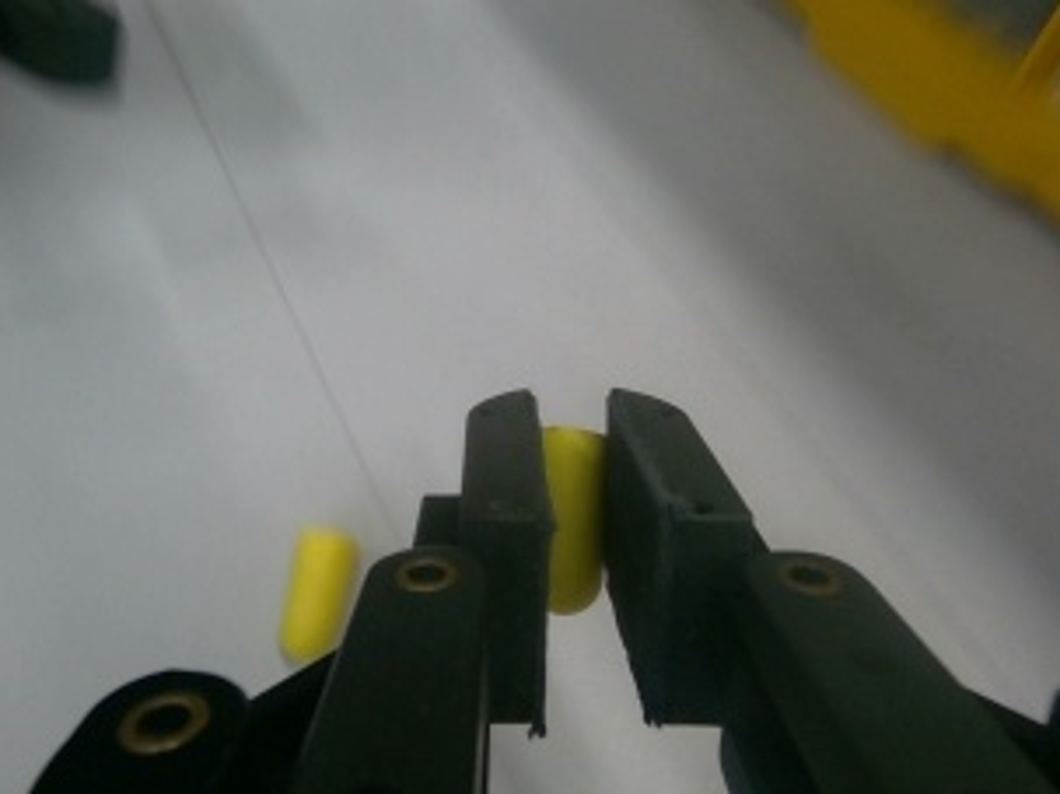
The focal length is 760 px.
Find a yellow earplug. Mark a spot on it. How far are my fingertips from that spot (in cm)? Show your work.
Where the fingertips would meet: at (562, 463), depth ≈ 11.2 cm
Yellow earplug: at (571, 445), depth ≈ 9.4 cm
Ahead = object depth - fingertip depth = 9.4 - 11.2 = -1.8 cm
Right of the fingertips ≈ 0.0 cm
Down from the fingertips ≈ -0.3 cm
Straight-line distance = √(ahead² + right² + down²) = √((-1.8)² + 0.0² + (-0.3)²) = 1.8 cm
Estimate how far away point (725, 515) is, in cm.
7.3
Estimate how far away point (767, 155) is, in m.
0.221
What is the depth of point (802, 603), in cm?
6.7
